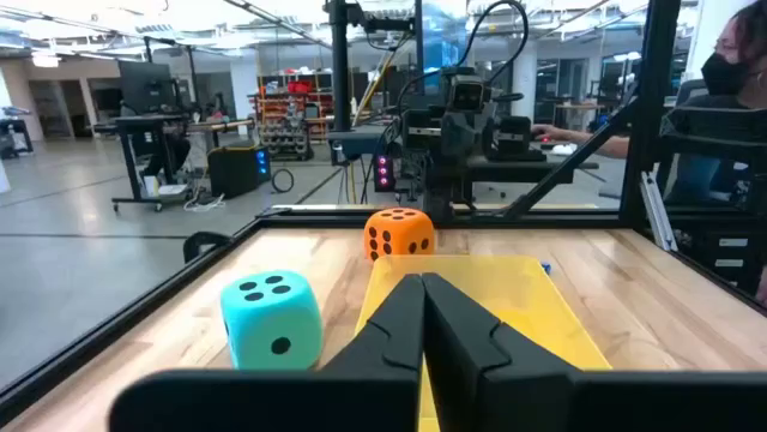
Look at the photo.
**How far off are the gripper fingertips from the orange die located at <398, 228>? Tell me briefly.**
44.3 centimeters away.

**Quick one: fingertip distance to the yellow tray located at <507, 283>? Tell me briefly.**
Around 39.4 centimeters to the yellow tray.

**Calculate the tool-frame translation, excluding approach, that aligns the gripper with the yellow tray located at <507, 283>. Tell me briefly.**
Go 13.6 centimeters to the right and 18.0 centimeters down.

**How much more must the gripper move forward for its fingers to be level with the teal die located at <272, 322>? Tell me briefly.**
19.4 centimeters along the approach axis.

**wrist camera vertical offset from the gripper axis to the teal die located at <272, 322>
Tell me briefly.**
14.6 centimeters down in the wrist view.

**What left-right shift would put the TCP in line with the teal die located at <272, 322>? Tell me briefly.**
Maybe 11.2 centimeters to the left.

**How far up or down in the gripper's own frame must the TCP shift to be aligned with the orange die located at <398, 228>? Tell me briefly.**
Go 14.5 centimeters down.

